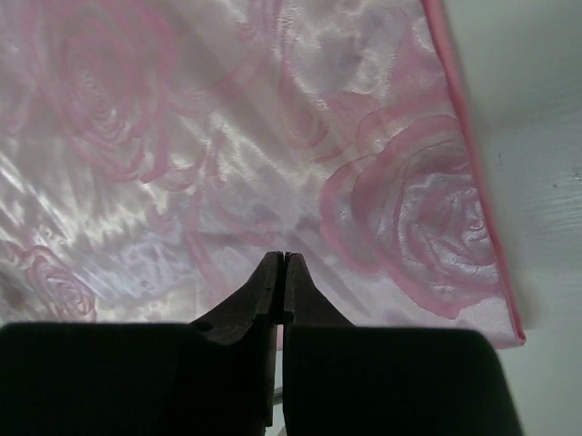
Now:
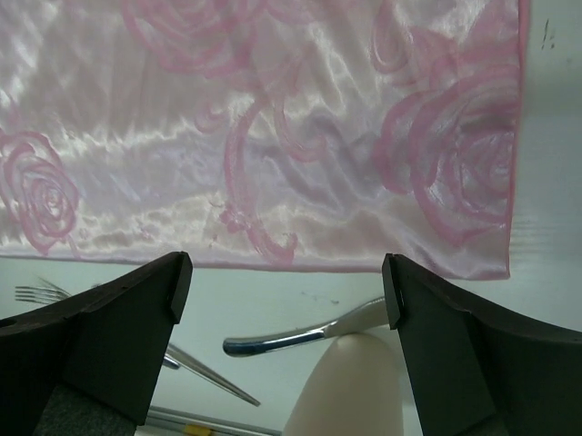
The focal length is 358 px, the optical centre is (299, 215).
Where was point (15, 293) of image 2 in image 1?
hidden
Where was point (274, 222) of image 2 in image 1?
hidden
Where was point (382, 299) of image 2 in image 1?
hidden
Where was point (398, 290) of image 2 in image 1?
on the gripper
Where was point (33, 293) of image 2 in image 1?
hidden
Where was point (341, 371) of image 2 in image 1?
out of view
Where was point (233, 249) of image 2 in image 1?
hidden
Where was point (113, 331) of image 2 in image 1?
on the gripper
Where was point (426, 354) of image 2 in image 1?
on the gripper
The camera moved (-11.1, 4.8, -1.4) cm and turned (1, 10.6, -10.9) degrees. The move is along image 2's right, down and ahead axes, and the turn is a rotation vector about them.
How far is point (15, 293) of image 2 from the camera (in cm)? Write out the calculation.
Match in image 1: hidden, so can't triangulate
Depth ≈ 41.6 cm
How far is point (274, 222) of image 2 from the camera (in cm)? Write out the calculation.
Match in image 1: hidden, so can't triangulate
Depth ≈ 25.9 cm
